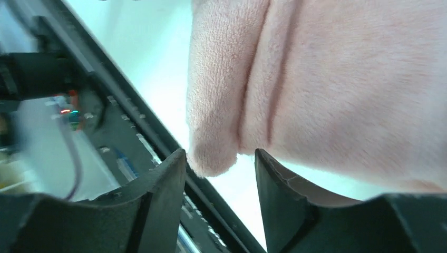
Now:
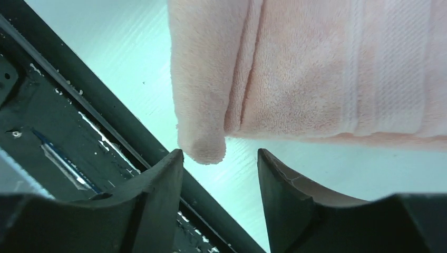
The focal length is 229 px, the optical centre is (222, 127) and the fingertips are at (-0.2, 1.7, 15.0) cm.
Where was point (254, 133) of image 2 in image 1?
[285, 157]
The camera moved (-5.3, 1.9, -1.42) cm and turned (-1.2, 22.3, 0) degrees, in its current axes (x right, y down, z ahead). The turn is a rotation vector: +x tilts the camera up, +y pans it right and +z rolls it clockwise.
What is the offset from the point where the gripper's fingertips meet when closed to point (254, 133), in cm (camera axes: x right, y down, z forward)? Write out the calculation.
Match in image 1: (285, 157)
Lens distortion: small
Without the rotation = (285, 157) rotated by (1.2, -22.3, 0) degrees = (194, 151)
Shift in x = 194 - 254 = -60 px
Pixels from centre = 194 - 222 = -28 px
Depth = (focal length * move right - pixels from centre * move ahead) / shift = (229 * (-5.3) - (-28) * (-1.42)) / (-60) = (-1213.7 - 39.76) / (-60) = -1253.46 / (-60) = 20.9 cm
Right of the camera = (x - centre x) * depth / focal length = (254 - 222) * 20.9 / 229 = 2.9 cm
Down from the camera = (y - centre y) * depth / focal length = (133 - 127) * 20.9 / 229 = 0.5 cm
Offset = (right, down, depth) - fingertips = (2.9, 0.5, 20.9) - (-0.2, 1.7, 15.0) = (3.1, -1.2, 5.9) cm
Would the fingertips close on that exact spot? no
